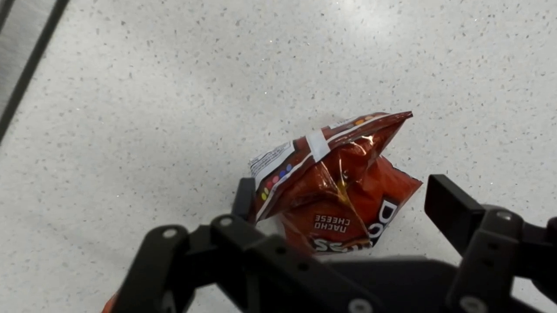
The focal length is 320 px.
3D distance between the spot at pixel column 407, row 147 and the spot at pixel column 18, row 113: 315 mm
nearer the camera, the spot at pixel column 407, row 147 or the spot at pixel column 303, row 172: the spot at pixel column 303, row 172
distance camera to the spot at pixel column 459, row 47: 257 mm
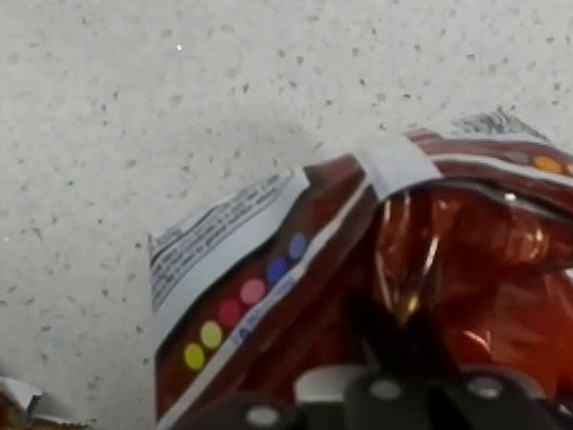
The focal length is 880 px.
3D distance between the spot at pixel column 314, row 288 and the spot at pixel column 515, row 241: 35 mm
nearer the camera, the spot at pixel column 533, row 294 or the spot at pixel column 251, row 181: the spot at pixel column 533, row 294
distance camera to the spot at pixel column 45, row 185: 272 mm
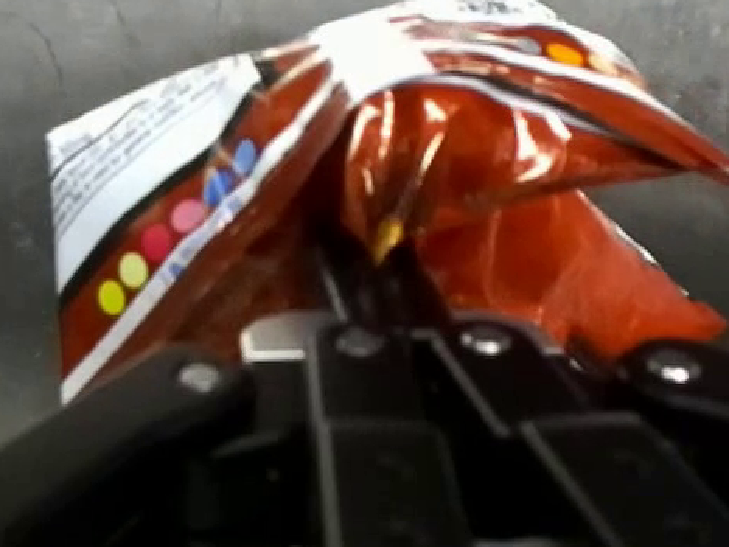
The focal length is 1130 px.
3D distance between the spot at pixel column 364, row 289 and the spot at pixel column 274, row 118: 27 mm
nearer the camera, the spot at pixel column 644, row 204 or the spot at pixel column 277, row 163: the spot at pixel column 277, row 163
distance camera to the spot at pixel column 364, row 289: 146 mm
